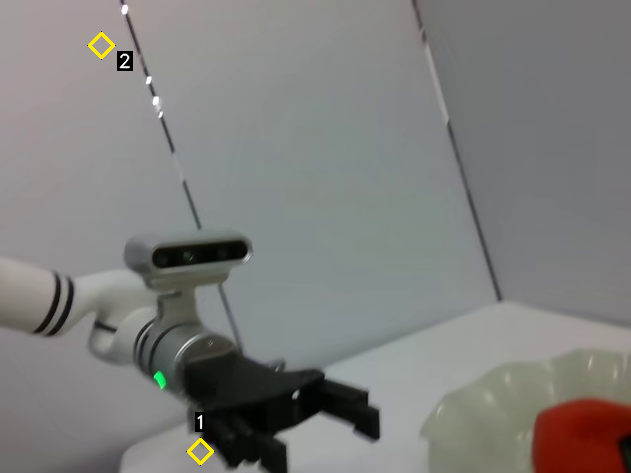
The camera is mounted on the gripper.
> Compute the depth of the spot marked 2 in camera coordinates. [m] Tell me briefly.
It's about 0.814 metres away.
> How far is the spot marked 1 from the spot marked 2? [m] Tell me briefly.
Roughly 0.545 metres in a straight line.
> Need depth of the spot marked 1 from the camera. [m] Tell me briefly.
It's about 0.707 metres away.
